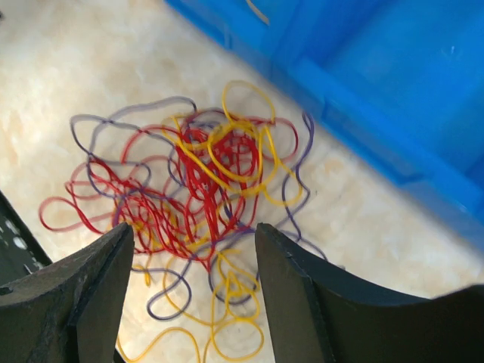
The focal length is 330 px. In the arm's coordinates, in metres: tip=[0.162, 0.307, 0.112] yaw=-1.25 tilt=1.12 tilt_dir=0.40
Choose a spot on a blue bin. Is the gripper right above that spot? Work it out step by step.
Blue bin: pixel (401, 69)
Spot straight below the gripper: (217, 242)
Gap right in the image ≈ 0.140 m
Gap up in the image ≈ 0.125 m
Image right, in the arm's axes = (cos(yaw), sin(yaw)) = (cos(-1.25), sin(-1.25)) = (0.315, -0.949)
Image up, in the arm's axes = (-sin(yaw), cos(yaw)) = (0.949, 0.315)
Move = gap right · image right + gap up · image up = 0.140 · (0.315, -0.949) + 0.125 · (0.949, 0.315) = (0.163, -0.093) m
Target = tip + move = (0.162, 0.307) + (0.163, -0.093) = (0.325, 0.214) m
Length of the move = √(0.163² + (-0.093)²) = 0.188 m
Lined up (within 0.02 m)? 0.188 ≥ 0.02, so no
